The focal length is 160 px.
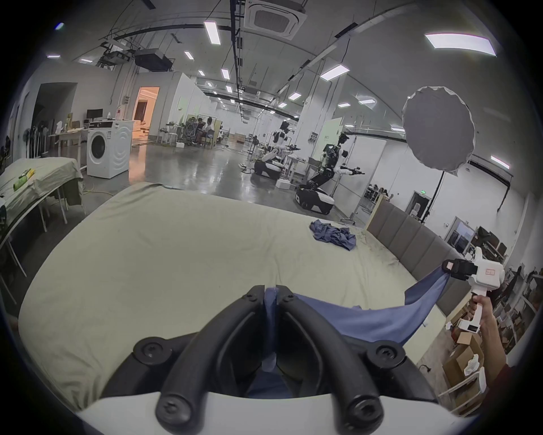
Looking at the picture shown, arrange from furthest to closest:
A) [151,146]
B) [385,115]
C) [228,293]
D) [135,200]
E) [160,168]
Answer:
[385,115]
[151,146]
[160,168]
[135,200]
[228,293]

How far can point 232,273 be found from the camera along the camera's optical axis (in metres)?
0.487

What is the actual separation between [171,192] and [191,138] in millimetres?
5957

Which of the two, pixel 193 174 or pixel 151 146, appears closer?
pixel 193 174

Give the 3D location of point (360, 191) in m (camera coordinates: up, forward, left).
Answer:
(0.522, 2.795, -1.726)

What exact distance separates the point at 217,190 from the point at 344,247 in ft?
6.658

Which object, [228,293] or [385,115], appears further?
[385,115]

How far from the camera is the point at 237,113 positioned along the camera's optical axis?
6147 mm

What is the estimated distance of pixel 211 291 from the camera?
403 millimetres

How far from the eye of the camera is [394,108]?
16.098 ft

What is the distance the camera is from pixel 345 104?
20.187 feet

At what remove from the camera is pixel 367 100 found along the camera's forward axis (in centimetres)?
554.2

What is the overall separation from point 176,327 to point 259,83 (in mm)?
8708

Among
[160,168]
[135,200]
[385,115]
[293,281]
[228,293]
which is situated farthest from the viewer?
[385,115]

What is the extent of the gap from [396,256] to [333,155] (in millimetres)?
2069

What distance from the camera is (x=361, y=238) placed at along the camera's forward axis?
1.134 metres

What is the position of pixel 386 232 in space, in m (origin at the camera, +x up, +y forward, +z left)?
(-0.124, 1.169, -1.001)

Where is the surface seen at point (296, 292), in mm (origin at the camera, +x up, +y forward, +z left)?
(-248, 500, -86)

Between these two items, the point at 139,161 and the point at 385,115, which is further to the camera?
the point at 385,115

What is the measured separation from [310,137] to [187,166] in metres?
4.581

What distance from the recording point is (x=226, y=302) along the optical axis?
1.269ft

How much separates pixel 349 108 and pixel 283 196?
280.56 inches

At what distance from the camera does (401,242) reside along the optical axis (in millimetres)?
1005
